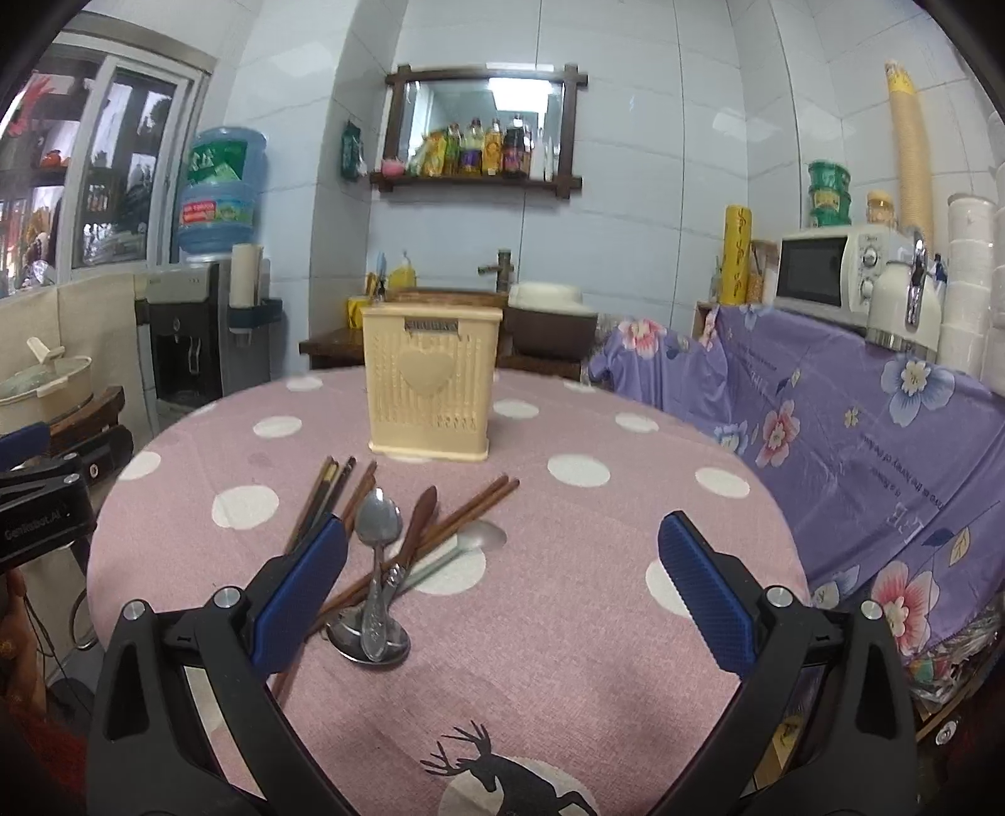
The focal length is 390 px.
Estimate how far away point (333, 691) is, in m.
0.143
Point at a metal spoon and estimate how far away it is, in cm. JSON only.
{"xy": [378, 520], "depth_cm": 27.7}
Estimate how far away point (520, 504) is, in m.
0.337
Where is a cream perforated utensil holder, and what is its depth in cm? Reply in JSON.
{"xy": [431, 358], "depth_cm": 37.6}
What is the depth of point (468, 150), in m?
1.126
